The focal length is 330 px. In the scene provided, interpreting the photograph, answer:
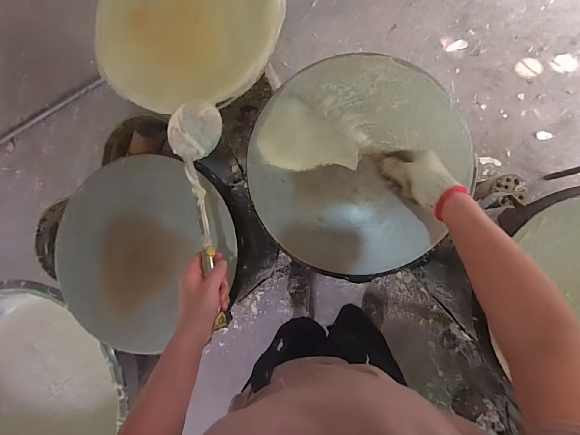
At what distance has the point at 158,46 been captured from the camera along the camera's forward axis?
26.96 inches

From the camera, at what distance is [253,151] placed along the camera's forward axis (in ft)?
2.044

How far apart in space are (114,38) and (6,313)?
2.510 feet

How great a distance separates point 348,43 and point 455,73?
0.454m

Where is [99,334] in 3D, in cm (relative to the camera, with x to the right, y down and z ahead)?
(-39.3, 24.2, 69.2)

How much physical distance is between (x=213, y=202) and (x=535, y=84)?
1.362 metres

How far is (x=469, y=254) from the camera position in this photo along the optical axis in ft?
1.377

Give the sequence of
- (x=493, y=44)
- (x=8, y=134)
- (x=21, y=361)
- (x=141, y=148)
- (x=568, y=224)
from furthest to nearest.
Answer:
(x=8, y=134) → (x=493, y=44) → (x=141, y=148) → (x=21, y=361) → (x=568, y=224)

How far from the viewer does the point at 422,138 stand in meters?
0.584

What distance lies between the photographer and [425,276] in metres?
1.034

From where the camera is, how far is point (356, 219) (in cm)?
60.2

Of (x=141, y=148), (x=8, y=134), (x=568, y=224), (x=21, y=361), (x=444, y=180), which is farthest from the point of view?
(x=8, y=134)

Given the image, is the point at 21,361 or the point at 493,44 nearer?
the point at 21,361

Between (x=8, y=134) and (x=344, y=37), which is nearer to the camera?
(x=344, y=37)

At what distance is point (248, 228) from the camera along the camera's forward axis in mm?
795

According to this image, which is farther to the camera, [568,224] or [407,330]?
[407,330]

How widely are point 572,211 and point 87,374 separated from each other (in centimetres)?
113.2

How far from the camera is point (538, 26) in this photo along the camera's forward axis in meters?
1.308

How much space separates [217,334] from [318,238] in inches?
41.55

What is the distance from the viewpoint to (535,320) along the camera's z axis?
33.4cm

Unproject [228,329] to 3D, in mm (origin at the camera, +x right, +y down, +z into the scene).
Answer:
(-267, 488, 1455)

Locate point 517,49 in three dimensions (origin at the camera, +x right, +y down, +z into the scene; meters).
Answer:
(0.895, -0.661, 1.316)

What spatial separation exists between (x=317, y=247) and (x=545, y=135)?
3.942 feet
